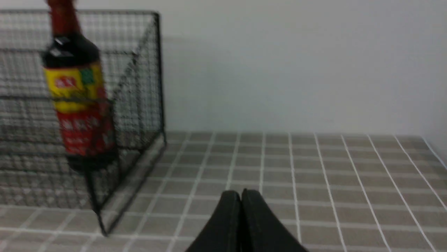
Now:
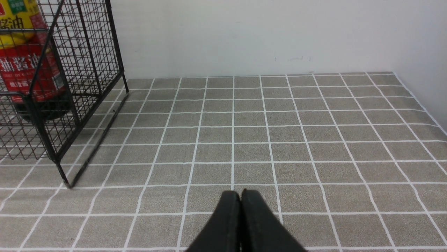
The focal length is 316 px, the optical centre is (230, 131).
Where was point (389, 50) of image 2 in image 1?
[418, 115]
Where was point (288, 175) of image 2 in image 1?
[312, 237]
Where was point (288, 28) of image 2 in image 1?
[317, 92]
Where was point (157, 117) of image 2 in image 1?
[190, 169]
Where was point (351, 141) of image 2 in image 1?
[377, 207]
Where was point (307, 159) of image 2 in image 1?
[332, 222]
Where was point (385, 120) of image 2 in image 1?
[413, 186]
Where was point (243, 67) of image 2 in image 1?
[273, 125]
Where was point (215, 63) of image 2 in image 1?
[247, 120]
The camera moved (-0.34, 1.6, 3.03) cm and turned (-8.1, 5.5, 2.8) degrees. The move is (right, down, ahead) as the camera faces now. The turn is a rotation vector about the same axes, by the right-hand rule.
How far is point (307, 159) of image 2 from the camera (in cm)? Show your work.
Same point in image 1: (332, 222)
Lens distortion: small
Without the rotation = (332, 222) rotated by (8.1, -5.5, -2.8) degrees = (300, 169)
Shift in y = 169 − 159 = 10 px
Pixels from centre = 169 − 131 = 38 px
Depth = (focal length × move down − pixels from centre × move ahead) / shift = (316 × 1.6 − 38 × 3.03) / 10 = (505.6 − 115.14) / 10 = 390.46 / 10 = 39.0 cm
